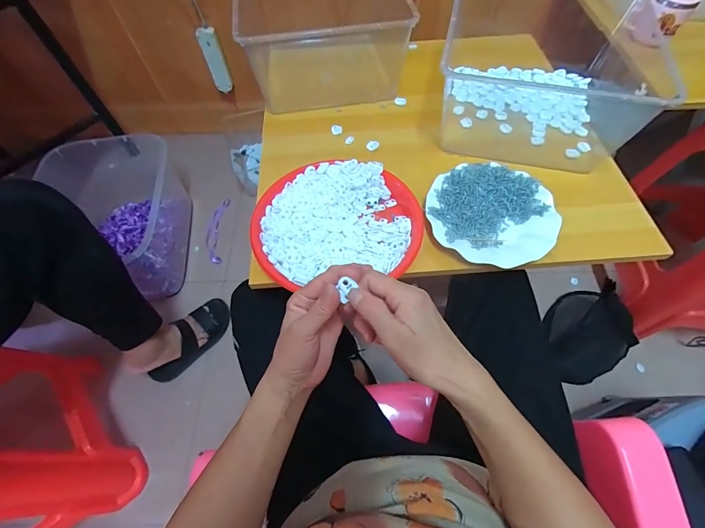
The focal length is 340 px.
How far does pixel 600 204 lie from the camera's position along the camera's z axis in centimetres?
51.6

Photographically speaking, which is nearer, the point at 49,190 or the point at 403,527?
the point at 403,527

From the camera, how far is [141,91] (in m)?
1.042

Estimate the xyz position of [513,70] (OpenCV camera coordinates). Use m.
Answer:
(0.308, -0.370, 0.642)

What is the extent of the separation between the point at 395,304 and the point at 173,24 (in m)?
1.182

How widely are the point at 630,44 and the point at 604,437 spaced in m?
0.797

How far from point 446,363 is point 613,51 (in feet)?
2.922

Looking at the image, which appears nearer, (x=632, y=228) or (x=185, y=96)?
(x=632, y=228)

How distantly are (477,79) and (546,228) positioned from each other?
1.136 ft

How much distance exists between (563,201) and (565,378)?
1.810 feet

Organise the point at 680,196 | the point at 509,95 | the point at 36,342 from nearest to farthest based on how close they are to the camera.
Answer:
the point at 509,95, the point at 36,342, the point at 680,196

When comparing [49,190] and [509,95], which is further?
[509,95]

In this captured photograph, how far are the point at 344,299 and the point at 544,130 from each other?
50.4 cm

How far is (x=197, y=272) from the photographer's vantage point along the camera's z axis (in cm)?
100.2

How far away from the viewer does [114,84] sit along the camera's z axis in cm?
102.7

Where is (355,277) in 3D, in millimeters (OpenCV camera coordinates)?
(3, 12, 313)

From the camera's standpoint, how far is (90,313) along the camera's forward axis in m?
0.619

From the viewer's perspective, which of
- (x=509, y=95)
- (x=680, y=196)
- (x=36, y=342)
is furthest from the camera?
(x=680, y=196)

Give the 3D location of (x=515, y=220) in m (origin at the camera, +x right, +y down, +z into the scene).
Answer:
(0.240, -0.064, 0.493)

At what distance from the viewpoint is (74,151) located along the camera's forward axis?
0.978m

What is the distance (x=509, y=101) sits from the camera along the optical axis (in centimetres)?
61.7

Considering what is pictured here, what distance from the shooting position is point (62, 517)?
616 mm

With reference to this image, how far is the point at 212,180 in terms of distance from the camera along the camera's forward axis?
46.38 inches
